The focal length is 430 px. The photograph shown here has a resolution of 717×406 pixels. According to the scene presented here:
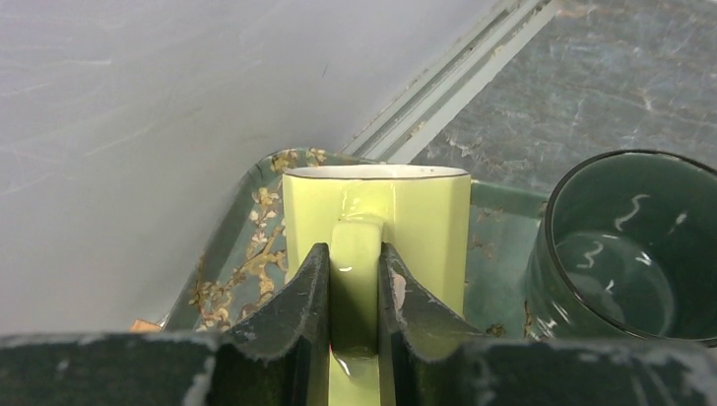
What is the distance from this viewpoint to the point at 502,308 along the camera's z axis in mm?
259

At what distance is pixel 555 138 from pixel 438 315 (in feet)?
0.880

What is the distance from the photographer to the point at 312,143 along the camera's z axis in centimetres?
36.8

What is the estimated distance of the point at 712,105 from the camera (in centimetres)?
29.9

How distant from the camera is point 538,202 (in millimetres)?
276

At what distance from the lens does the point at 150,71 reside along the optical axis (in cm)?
23.1

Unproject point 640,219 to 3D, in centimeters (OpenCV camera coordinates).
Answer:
(15.5, 0.9, 23.1)

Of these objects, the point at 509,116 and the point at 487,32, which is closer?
the point at 509,116

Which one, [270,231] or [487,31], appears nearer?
[270,231]

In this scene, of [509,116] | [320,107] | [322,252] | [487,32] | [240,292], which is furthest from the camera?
[487,32]

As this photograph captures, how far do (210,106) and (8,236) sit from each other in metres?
0.130

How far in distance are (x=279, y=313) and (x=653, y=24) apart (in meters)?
0.398

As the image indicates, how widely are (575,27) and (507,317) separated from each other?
258mm

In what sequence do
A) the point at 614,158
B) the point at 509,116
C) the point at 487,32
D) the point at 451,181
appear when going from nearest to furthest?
the point at 451,181, the point at 614,158, the point at 509,116, the point at 487,32

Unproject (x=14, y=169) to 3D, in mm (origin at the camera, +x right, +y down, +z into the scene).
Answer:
(-172, -16, 211)

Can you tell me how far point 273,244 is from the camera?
1.029ft

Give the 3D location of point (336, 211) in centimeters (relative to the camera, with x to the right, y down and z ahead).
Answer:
(-0.8, 0.3, 15.7)

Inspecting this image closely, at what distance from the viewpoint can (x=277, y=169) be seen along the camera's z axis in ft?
1.116

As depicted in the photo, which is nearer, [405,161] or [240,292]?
[240,292]

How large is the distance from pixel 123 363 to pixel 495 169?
0.303 m

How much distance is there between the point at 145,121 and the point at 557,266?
0.231 meters

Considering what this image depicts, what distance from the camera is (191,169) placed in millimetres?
291

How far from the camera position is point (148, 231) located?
0.965ft
